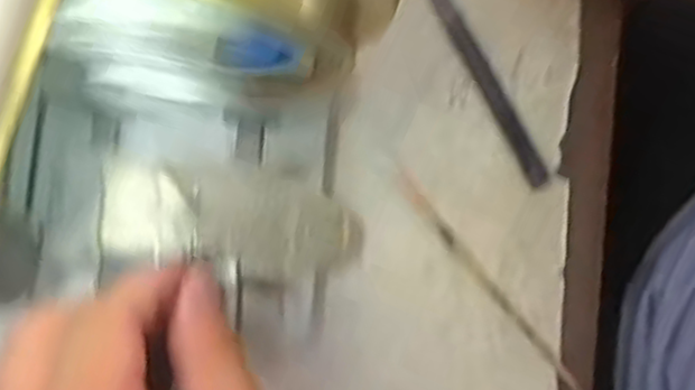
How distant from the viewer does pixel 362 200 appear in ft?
1.369

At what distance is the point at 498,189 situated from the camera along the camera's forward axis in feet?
1.388

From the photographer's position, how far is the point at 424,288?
16.29 inches

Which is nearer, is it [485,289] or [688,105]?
[485,289]

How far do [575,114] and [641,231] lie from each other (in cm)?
20.8

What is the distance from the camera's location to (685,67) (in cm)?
53.6

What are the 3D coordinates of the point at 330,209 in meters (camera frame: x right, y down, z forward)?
(-0.009, 0.007, 0.392)

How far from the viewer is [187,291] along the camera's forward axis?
0.257 m

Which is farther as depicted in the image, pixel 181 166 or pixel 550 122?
pixel 550 122

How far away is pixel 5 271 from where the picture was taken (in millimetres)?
338

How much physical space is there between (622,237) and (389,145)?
0.258m

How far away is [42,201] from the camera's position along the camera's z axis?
1.175 ft

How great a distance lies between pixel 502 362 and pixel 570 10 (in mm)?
189

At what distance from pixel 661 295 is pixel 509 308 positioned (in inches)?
4.58

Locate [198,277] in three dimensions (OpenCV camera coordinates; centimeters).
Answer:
(-4.9, 2.7, 26.2)

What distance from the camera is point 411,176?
0.422 metres

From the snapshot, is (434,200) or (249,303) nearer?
(249,303)

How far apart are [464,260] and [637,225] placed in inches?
9.21

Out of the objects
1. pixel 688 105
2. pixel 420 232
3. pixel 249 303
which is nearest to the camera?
pixel 249 303

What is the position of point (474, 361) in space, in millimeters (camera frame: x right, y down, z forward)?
(64, 84, 408)

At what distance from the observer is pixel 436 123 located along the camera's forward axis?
42.8 centimetres

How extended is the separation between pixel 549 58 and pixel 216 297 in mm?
246

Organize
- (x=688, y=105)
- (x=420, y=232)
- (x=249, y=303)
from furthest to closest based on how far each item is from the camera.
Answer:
(x=688, y=105)
(x=420, y=232)
(x=249, y=303)
